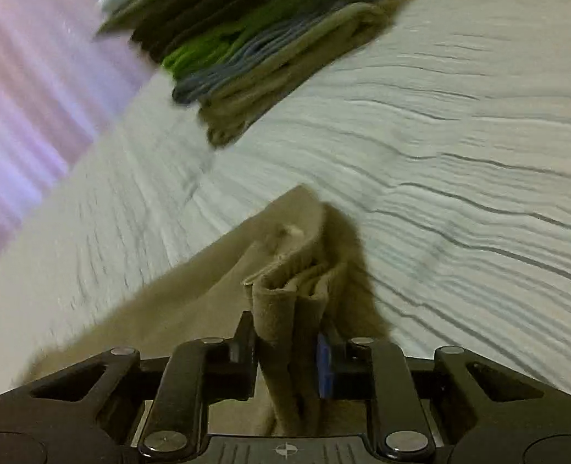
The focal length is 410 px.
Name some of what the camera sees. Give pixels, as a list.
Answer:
- brown cloth (287, 311)

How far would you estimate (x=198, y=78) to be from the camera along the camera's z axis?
44.2 centimetres

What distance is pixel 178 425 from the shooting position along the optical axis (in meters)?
0.063

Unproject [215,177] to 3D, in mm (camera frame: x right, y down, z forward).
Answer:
(-71, -55, 410)

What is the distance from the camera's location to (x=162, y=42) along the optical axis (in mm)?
437

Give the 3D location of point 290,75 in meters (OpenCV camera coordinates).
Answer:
(0.005, -0.171, 0.429)

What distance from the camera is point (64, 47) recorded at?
4.313ft

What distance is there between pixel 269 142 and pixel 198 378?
1.033 ft

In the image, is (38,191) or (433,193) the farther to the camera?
(38,191)

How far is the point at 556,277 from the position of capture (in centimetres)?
11.9

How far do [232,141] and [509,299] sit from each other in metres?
0.391

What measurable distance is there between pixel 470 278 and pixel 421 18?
0.984 ft

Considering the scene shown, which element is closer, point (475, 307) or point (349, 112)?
point (475, 307)

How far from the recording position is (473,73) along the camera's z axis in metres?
0.232

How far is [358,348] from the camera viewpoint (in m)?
0.096

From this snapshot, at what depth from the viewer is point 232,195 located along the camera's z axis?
1.153ft

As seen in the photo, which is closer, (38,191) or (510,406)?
(510,406)

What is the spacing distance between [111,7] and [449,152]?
428 mm
